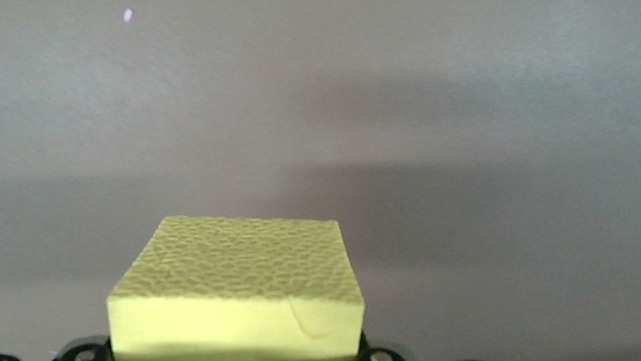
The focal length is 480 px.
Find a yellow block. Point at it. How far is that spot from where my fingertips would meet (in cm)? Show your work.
Where the fingertips would meet: at (245, 328), depth ~ 16.4 cm
Yellow block: at (235, 312), depth ~ 10.5 cm
Ahead = object depth - fingertip depth = 10.5 - 16.4 = -5.9 cm
Right of the fingertips ~ 0.1 cm
Down from the fingertips ~ -2.6 cm
Distance = sqrt(ahead**2 + right**2 + down**2) = sqrt((-5.9)**2 + 0.1**2 + (-2.6)**2) = 6.4 cm
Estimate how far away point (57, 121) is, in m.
0.326
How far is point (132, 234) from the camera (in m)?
0.336
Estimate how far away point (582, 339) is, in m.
0.348
